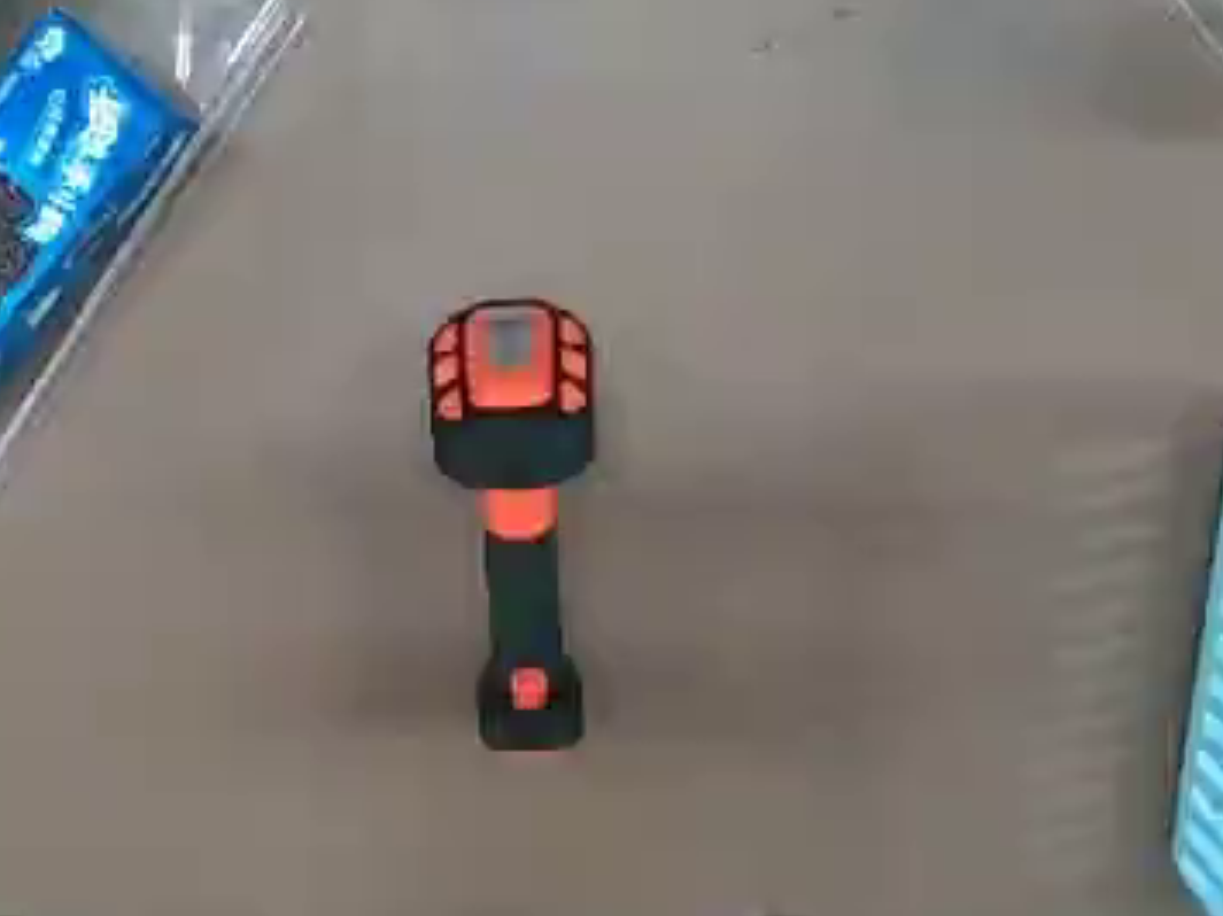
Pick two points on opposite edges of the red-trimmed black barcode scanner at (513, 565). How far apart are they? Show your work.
True size: about 19.8 cm
Endpoints: (513, 301), (513, 748)
Apparent size = 748 - 301 = 447 px
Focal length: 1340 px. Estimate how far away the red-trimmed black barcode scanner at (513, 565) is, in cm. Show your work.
Distance = focal length * true size / apparent size = 1340 * 19.8 / 447 = 59.4 cm
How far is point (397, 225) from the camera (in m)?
0.609
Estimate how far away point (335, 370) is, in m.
0.625
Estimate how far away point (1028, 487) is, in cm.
63.3
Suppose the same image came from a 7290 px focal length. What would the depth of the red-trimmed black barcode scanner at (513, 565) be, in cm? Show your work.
Distance = focal length * true size / apparent size = 7290 * 19.8 / 447 = 322.9 cm
